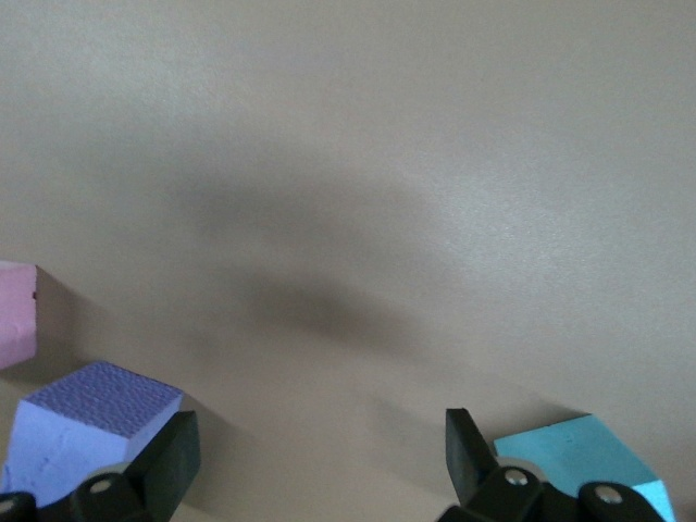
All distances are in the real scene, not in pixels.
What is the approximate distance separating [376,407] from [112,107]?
23.5 centimetres

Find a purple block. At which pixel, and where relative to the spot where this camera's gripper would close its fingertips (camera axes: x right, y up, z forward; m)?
(87, 419), offset (-0.120, -0.018, 0.044)

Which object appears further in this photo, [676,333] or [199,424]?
[199,424]

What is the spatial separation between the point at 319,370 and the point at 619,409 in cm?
17.4

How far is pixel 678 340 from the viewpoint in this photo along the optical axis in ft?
0.757

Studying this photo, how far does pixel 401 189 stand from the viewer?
234 mm

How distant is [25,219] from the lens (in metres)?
0.257

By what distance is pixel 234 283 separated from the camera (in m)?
0.250

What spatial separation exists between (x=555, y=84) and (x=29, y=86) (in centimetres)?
29.9

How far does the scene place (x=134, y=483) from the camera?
4.38 inches

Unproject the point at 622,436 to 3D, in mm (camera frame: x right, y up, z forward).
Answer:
(157, -100, 240)

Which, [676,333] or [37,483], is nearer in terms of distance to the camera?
[37,483]

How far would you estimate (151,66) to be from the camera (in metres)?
0.239

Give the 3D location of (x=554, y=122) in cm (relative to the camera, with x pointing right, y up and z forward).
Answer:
(10.9, 7.5, 22.3)

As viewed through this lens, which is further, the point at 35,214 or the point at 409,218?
the point at 35,214

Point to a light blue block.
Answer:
(582, 457)

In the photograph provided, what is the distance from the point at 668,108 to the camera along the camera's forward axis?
0.712 ft

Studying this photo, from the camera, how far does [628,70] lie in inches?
8.52

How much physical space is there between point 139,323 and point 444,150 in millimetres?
209
